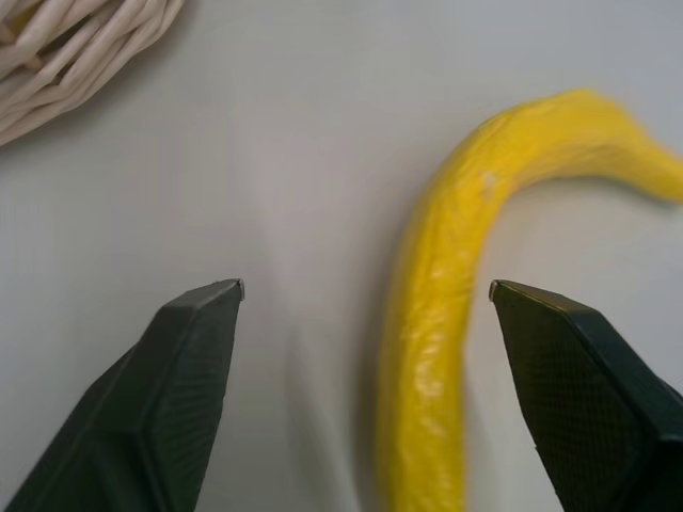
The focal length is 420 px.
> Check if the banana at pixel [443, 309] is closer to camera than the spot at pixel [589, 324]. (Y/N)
N.
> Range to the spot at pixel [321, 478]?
11.3 cm or so.
